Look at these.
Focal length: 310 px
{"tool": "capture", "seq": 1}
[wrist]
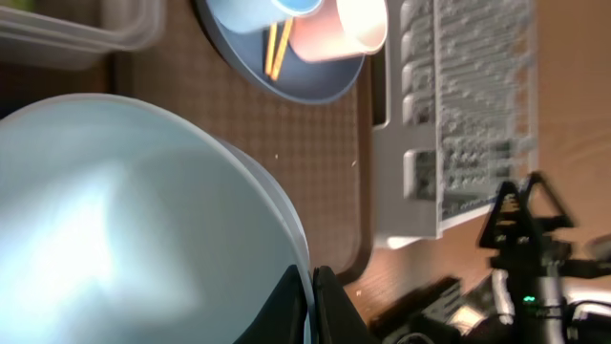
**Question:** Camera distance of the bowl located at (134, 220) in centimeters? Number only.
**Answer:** 13.5

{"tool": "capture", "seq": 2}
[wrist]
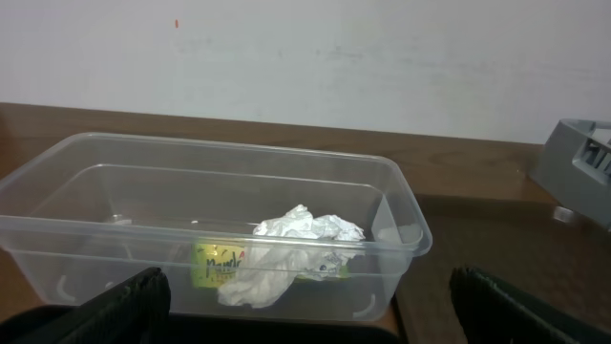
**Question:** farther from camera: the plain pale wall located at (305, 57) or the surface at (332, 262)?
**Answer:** plain pale wall located at (305, 57)

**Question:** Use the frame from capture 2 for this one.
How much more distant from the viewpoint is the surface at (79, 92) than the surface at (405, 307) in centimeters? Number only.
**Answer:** 29.4

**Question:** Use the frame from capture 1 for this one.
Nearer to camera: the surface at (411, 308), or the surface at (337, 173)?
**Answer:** surface at (337, 173)

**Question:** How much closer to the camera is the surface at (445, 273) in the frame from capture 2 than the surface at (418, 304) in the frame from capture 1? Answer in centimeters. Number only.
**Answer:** 21.2

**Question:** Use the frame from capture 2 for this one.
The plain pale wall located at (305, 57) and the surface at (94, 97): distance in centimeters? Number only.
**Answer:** 40.4

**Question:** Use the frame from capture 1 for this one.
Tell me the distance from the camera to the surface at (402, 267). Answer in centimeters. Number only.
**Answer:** 50.6

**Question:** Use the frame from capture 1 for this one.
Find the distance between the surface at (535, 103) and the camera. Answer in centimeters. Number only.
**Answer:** 81.3

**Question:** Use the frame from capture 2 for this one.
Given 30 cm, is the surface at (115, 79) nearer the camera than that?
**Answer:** No

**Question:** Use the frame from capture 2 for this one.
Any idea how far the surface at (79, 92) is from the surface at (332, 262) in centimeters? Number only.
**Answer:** 60.6

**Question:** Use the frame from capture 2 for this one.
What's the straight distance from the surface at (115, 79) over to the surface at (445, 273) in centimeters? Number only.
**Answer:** 61.7

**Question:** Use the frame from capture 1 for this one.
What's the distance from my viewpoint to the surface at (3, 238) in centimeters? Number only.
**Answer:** 11.3

